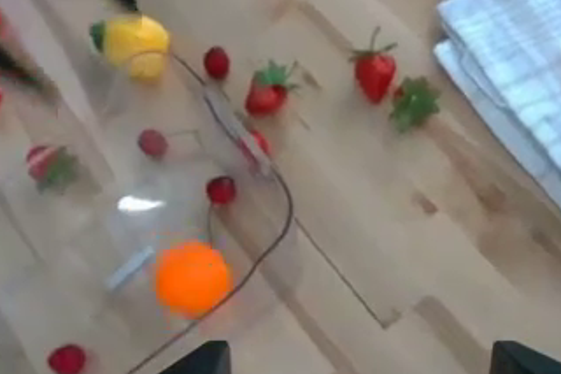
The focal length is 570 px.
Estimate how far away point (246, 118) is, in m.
0.463
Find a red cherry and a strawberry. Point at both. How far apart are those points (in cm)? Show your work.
Red cherry: pixel (69, 357), depth: about 40.3 cm
Strawberry: pixel (372, 60), depth: about 42.8 cm
Difference across the image: about 31.0 cm
Depth difference = 42.8 - 40.3 = 2.5 cm
Straight-line distance = sqrt(difference across the image^2 + depth difference^2) = sqrt(31.0^2 + 2.5^2) = 31.1 cm
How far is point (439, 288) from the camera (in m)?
0.400
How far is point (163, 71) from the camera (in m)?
0.488
